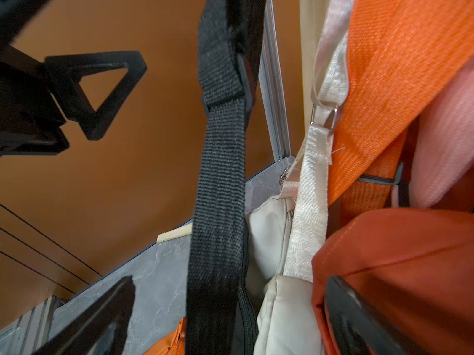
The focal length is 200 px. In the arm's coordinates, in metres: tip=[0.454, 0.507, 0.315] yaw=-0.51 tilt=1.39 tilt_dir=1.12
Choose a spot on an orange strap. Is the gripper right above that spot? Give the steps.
Orange strap: pixel (413, 40)
Going straight down, the gripper lands at: (231, 287)
Gap right in the image ≈ 0.109 m
Gap up in the image ≈ 0.071 m
Image right, in the arm's axes = (cos(yaw), sin(yaw)) = (cos(-0.51), sin(-0.51)) = (0.873, -0.488)
Image up, in the arm's axes = (-sin(yaw), cos(yaw)) = (0.488, 0.873)
Move = gap right * image right + gap up * image up = 0.109 * (0.873, -0.488) + 0.071 * (0.488, 0.873) = (0.130, 0.009) m
New position = tip + move = (0.454, 0.507) + (0.130, 0.009) = (0.584, 0.516) m
Length of the move = sqrt(0.130^2 + 0.009^2) = 0.130 m
Lined up (within 0.02 m)? 0.130 >= 0.02, so no
